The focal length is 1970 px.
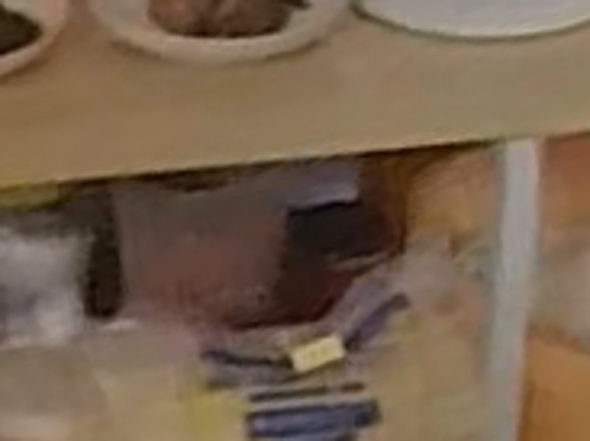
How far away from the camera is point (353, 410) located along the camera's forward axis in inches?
49.95

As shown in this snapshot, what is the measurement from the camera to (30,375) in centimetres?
126.0

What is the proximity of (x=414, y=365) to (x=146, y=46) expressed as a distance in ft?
0.920

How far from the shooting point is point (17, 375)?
1.260 m

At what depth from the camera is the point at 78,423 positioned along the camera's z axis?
1261 millimetres

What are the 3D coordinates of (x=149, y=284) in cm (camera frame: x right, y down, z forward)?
(-10.0, 4.4, 135.9)

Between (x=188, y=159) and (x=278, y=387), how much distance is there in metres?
0.190

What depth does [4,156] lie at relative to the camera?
112.0 centimetres

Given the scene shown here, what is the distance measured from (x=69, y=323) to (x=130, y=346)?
7.5 centimetres

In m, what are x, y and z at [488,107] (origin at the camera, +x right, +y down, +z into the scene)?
(0.117, -0.068, 1.201)

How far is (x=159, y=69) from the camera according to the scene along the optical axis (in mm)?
1188

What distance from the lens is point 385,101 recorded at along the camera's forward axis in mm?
1197

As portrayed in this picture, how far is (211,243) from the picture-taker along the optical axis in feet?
4.531

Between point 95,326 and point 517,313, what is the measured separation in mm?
274

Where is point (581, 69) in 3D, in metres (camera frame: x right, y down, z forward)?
(0.177, -0.094, 1.230)

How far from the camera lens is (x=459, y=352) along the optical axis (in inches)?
51.44

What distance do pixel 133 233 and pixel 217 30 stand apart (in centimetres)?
21.1
